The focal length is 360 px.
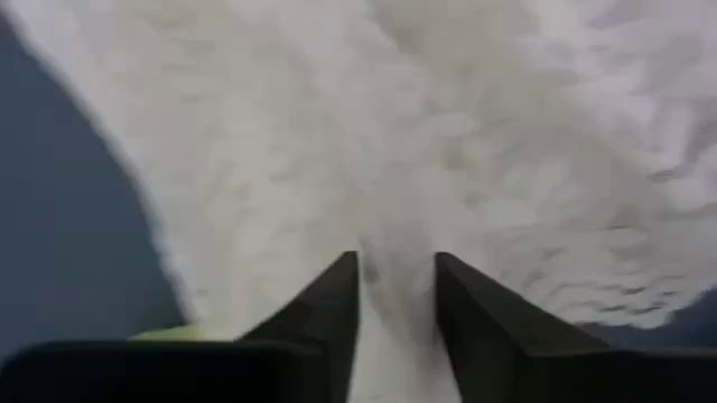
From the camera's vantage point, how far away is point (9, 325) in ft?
0.899

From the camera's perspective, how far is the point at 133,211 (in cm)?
22.1

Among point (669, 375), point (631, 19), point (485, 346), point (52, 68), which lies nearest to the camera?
point (669, 375)

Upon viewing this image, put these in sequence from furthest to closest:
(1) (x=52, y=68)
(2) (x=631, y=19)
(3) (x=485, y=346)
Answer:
(1) (x=52, y=68) > (2) (x=631, y=19) > (3) (x=485, y=346)

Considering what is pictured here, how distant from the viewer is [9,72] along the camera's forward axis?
21.8 centimetres

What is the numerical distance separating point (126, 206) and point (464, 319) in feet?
0.737

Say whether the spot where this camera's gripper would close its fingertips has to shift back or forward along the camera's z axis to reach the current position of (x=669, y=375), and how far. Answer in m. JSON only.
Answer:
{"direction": "back", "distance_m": 0.074}

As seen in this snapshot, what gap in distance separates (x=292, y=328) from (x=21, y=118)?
0.268 m

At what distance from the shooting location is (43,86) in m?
0.215

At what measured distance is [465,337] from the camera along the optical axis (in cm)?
7.1

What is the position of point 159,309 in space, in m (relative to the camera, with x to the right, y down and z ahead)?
(-0.132, 0.070, 0.237)

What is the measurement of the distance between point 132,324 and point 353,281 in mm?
236

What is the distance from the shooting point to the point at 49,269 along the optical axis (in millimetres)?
252

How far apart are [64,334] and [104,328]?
0.039 metres

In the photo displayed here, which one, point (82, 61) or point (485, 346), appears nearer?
point (485, 346)

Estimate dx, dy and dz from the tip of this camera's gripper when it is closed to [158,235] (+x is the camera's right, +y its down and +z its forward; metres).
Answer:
(-0.133, 0.001, 0.110)

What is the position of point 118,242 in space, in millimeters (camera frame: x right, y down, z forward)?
(-156, 25, 232)

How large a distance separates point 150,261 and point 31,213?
0.095m

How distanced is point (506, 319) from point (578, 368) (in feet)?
0.077

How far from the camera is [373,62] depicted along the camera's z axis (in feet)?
0.517

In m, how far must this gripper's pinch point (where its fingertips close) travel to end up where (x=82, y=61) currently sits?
0.203

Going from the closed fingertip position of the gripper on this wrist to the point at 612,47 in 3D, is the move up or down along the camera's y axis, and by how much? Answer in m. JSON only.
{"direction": "up", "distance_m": 0.081}

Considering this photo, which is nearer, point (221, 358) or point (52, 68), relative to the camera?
point (221, 358)

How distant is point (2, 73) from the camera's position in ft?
0.721

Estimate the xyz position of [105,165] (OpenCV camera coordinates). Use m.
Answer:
(-0.155, -0.023, 0.219)

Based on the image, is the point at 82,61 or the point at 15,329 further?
the point at 15,329

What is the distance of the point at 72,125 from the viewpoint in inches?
8.55
